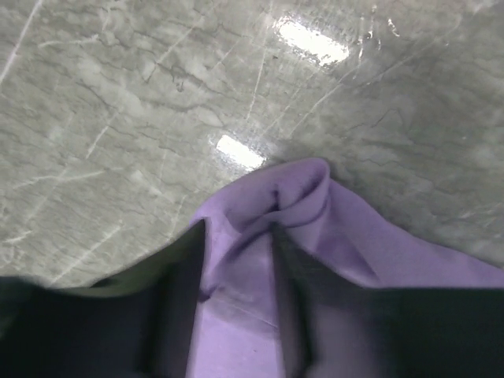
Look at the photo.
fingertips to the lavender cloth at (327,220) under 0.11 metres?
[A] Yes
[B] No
A
